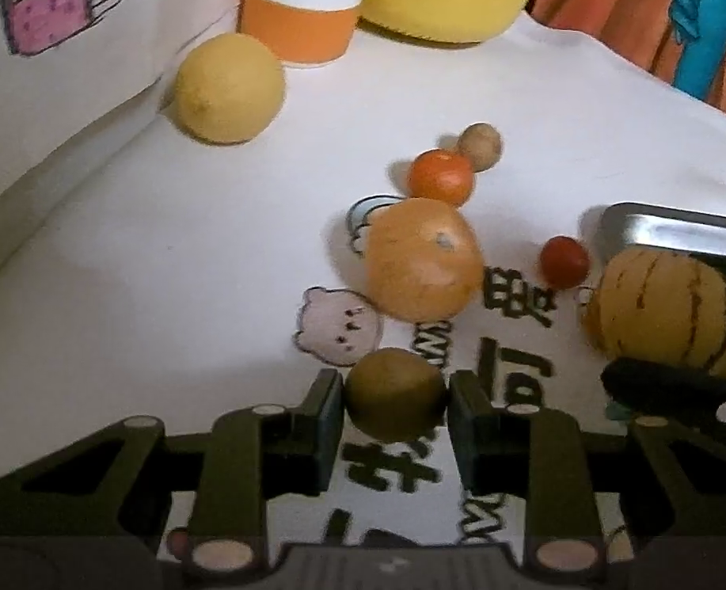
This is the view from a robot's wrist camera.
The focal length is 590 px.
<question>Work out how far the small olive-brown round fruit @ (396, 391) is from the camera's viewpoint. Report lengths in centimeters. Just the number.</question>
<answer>15.3</answer>
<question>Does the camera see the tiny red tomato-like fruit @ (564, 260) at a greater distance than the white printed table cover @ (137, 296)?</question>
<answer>yes</answer>
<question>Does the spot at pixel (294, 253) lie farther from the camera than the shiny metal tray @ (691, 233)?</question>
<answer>no</answer>
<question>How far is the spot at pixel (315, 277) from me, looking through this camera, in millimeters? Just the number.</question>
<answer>244</answer>
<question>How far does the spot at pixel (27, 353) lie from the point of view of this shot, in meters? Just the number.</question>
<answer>0.183</answer>
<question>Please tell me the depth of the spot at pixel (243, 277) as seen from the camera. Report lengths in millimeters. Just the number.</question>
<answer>235</answer>
